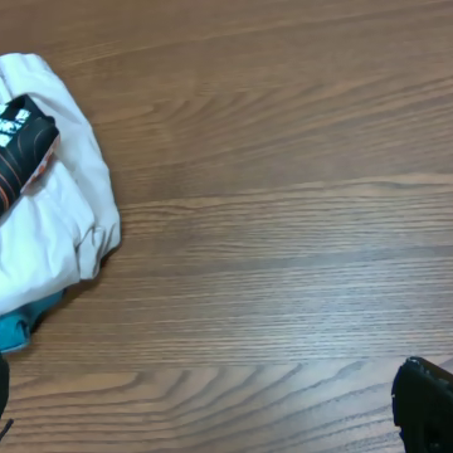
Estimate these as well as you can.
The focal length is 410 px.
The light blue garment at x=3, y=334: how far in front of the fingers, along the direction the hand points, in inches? Approx. 7.3 inches.
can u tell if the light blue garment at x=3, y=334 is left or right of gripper Left.
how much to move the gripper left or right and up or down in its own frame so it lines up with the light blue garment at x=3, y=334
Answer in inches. Left 6.3 inches and down 5.8 inches.
